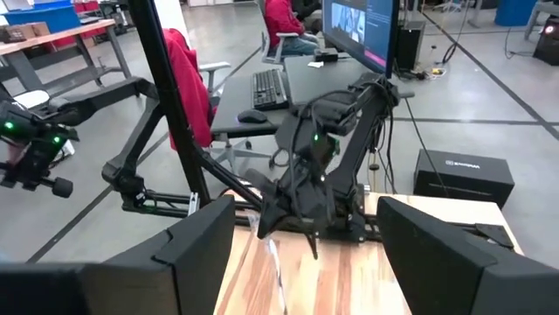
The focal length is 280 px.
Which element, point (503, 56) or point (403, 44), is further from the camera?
point (503, 56)

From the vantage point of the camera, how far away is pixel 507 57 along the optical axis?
404.9 centimetres

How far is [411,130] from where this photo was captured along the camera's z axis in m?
2.707

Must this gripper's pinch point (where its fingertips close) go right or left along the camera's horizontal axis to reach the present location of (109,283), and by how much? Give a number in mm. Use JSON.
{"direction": "left", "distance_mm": 36}

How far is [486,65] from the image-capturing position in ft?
12.703

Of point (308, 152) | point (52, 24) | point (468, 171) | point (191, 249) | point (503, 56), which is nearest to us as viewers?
point (191, 249)

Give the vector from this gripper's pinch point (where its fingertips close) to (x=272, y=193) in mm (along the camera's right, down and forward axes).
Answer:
(-21, 37, 340)

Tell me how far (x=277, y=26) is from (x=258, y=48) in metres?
1.636

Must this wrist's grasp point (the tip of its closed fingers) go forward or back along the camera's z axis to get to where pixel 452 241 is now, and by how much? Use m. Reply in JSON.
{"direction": "back", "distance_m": 0.040}

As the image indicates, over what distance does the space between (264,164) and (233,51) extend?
298.7 cm

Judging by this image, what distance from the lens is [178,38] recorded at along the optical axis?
1.727 m

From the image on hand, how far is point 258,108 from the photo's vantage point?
46.15 inches

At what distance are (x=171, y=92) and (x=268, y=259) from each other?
436 mm

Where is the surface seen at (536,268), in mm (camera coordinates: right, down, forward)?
(53, 23, 58)

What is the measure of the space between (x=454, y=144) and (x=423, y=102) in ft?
2.797

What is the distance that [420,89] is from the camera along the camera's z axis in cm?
341.8

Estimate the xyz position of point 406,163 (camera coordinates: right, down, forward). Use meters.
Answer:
(1.038, 0.040, 2.313)

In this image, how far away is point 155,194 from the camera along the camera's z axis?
864 millimetres

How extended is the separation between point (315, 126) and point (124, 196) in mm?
666

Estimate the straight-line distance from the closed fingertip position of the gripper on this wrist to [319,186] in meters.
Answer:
0.356

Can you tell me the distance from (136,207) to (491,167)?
206.8 cm

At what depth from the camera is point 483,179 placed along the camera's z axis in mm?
1752

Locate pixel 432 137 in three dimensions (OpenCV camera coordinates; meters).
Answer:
(1.398, -0.187, 2.577)

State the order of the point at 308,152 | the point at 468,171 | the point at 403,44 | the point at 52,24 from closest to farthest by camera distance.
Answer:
the point at 308,152 → the point at 468,171 → the point at 52,24 → the point at 403,44

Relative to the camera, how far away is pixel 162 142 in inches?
111.47

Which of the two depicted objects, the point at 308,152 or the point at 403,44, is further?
the point at 403,44

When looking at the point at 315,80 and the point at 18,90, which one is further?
the point at 18,90
